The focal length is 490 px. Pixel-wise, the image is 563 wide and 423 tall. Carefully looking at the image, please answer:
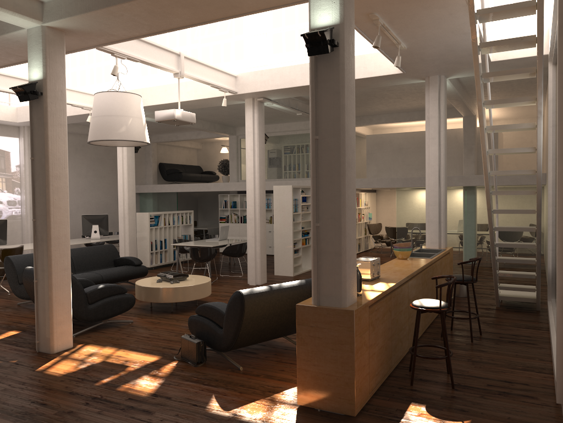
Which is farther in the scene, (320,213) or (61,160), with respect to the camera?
(61,160)

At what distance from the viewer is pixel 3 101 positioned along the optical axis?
1625 centimetres

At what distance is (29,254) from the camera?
448 inches

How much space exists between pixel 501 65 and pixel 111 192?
54.4 ft

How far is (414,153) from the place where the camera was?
17.9 m

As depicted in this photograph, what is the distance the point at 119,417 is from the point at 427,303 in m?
3.83

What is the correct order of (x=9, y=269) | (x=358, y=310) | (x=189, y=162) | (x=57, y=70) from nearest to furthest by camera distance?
1. (x=358, y=310)
2. (x=57, y=70)
3. (x=9, y=269)
4. (x=189, y=162)

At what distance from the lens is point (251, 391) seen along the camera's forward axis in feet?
19.5

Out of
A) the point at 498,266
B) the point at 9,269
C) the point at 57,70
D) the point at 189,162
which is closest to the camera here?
the point at 57,70

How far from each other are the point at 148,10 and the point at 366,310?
501 cm

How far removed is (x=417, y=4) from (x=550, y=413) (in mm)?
5340

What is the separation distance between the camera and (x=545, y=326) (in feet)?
28.5

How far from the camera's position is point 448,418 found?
17.0 ft

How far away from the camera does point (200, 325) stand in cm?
721

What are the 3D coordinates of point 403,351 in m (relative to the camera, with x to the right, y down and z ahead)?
(1.77, 2.02, 7.07)

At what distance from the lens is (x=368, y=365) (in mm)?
5567

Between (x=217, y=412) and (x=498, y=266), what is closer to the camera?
(x=217, y=412)

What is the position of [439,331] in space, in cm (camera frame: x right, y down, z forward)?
(273, 208, 845)

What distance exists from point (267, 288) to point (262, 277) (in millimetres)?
6535

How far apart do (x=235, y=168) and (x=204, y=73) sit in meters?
9.77

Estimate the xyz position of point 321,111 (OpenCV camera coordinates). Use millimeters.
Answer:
(433, -1083, 5291)

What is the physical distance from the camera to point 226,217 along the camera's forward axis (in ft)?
68.1

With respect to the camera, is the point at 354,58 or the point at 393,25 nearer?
the point at 354,58
